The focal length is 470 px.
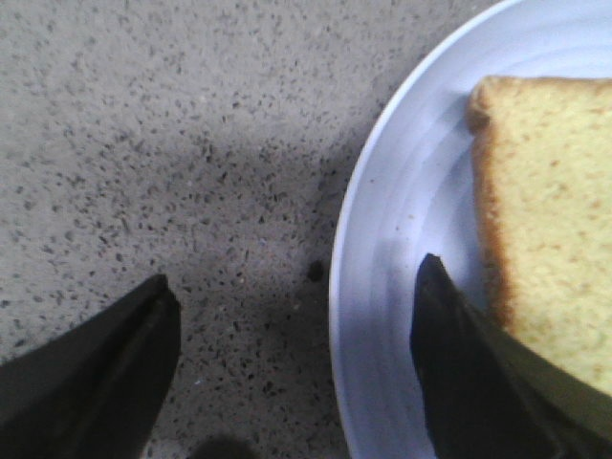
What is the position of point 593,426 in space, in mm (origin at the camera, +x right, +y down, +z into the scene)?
(38, 29, 63)

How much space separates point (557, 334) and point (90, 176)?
151 millimetres

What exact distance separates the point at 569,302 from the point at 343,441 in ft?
0.26

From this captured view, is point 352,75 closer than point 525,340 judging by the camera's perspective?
No

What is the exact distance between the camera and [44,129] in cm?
15.9

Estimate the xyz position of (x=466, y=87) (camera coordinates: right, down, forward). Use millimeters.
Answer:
(54, -41, 159)

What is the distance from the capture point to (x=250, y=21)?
0.574 ft

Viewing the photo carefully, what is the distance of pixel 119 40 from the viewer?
0.553ft

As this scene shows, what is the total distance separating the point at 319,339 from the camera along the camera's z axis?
0.505ft

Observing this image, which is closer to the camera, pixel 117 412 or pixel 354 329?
pixel 117 412

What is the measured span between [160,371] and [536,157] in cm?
11.5

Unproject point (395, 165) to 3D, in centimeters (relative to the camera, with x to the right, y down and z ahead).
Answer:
(2.8, -1.4, 15.1)

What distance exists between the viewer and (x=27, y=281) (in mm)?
149

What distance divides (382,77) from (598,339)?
0.11 metres

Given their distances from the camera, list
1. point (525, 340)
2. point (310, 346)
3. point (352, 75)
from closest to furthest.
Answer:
point (525, 340), point (310, 346), point (352, 75)

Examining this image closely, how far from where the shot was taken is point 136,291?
0.320 feet

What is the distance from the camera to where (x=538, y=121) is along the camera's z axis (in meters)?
0.14

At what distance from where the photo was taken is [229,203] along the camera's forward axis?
16.0cm

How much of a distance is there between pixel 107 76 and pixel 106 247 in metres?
0.06

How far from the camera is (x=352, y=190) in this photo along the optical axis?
0.13 meters

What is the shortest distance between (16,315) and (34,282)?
0.01 meters

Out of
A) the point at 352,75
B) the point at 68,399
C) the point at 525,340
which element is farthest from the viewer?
the point at 352,75
